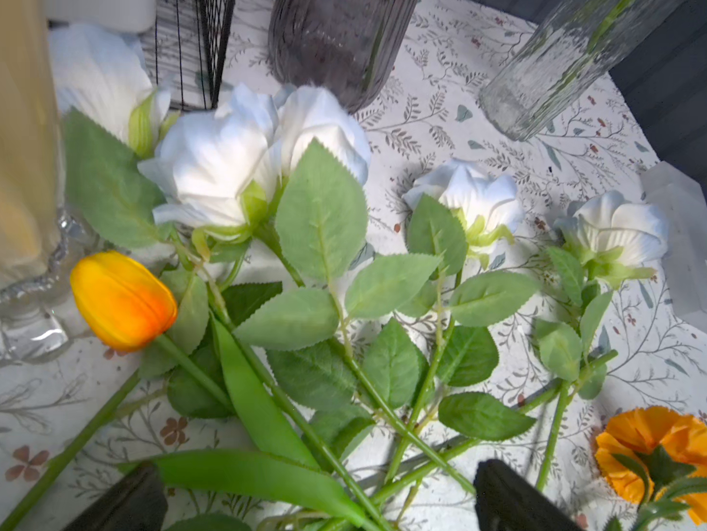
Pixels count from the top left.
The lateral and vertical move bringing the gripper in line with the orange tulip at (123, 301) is 8 cm left and 2 cm up.
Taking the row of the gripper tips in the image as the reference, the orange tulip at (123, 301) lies above it.
